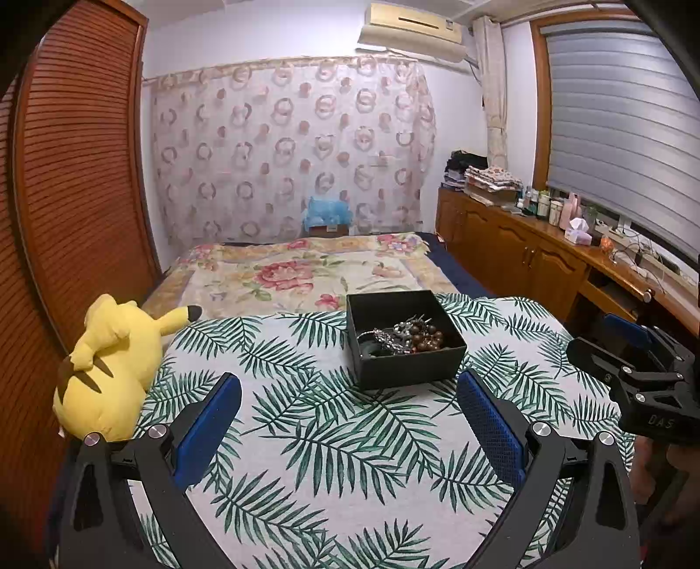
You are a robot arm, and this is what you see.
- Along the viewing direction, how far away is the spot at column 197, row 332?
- Estimated at 38.4 centimeters.
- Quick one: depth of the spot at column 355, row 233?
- Its depth is about 220.7 centimeters.
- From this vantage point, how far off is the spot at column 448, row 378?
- It's about 31.5 centimeters away.
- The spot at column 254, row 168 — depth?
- It's about 179.2 centimeters away.
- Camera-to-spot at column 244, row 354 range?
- Depth: 35.1 centimeters.
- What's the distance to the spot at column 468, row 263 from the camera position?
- Looks like 189.6 centimeters.
